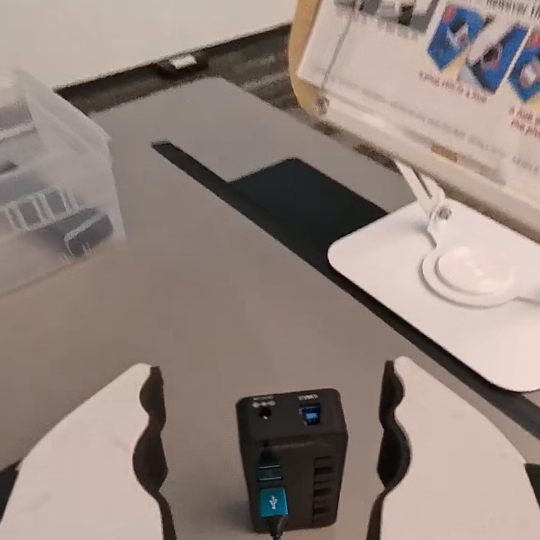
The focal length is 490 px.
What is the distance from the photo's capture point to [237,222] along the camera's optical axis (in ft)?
1.755

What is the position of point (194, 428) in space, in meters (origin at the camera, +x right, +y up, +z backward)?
(-0.053, -0.114, -0.333)

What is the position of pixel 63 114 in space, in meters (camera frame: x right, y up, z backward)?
(-0.194, 0.134, -0.522)

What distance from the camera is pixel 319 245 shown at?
49.8 cm

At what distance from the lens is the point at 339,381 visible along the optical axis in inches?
14.18

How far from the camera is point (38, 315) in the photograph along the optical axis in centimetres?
43.6

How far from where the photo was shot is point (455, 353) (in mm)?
372

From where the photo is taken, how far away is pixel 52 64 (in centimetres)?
282.4

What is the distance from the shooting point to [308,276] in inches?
18.12

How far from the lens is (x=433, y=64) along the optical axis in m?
0.330

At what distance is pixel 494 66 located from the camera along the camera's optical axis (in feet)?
0.993
